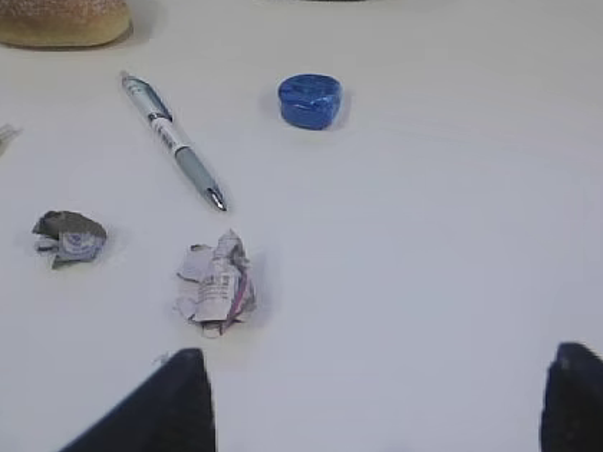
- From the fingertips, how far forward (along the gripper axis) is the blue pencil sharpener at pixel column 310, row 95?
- 35.7 cm
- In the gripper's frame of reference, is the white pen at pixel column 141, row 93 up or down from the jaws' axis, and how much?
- Down by 4.7 cm
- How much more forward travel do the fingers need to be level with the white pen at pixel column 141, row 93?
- 36.8 cm
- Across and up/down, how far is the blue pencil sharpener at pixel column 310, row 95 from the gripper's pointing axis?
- Left by 3.5 cm, then down by 4.5 cm
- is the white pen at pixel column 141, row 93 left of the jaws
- Yes
